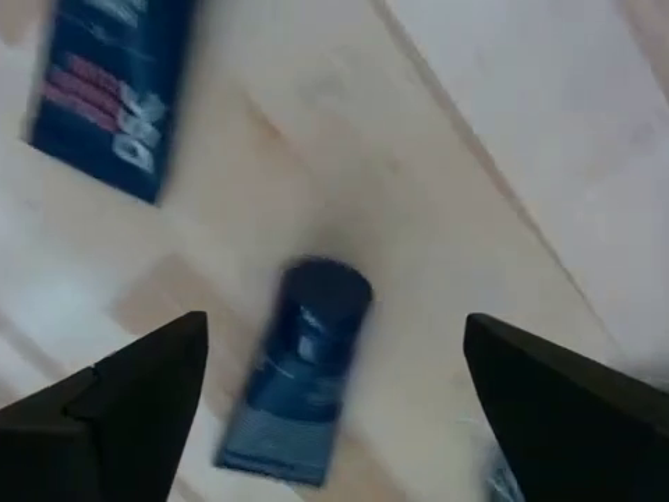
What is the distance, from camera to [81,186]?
139 mm

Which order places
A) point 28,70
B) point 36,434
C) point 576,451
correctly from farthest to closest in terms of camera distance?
point 28,70 → point 576,451 → point 36,434

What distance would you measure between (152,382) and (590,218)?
0.432 feet

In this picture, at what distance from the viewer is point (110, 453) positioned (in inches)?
2.37

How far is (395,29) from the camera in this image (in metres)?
0.123

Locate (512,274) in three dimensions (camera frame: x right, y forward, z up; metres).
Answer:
(0.056, 0.149, -0.007)

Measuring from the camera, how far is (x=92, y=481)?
56 millimetres

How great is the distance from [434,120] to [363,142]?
0.068ft

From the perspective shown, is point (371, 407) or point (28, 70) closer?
point (28, 70)

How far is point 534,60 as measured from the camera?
0.414 feet

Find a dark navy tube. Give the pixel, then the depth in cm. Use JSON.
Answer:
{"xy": [301, 366], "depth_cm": 13.5}

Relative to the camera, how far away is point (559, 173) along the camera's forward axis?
13.7 centimetres

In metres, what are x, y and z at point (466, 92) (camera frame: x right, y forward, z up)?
(0.036, 0.129, 0.044)

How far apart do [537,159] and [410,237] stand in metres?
0.042

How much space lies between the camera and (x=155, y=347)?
3.14 inches

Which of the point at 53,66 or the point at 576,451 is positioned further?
the point at 53,66

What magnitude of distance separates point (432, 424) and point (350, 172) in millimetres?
100

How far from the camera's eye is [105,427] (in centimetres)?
5.8
